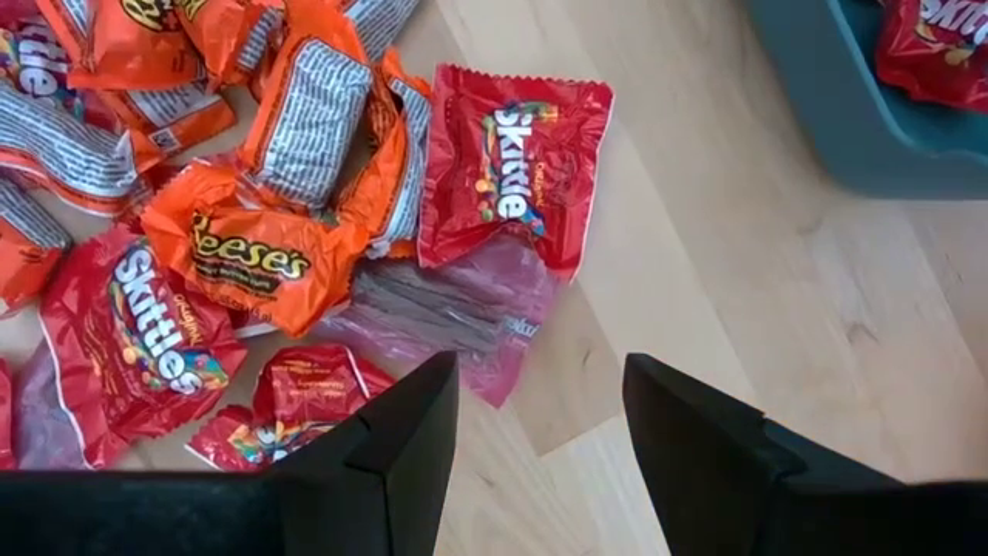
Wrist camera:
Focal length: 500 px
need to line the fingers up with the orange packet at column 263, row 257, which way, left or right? It's left for the orange packet at column 263, row 257.
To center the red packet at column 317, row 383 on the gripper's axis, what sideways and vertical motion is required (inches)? It's 3.1 inches to the left and 1.8 inches down in the gripper's frame.
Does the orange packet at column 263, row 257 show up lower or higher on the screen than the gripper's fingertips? The orange packet at column 263, row 257 is higher in the photo.
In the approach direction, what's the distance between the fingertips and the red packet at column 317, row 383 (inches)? 2.6 inches along the approach axis.
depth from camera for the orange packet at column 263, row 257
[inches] Somewhere near 6.6 inches.
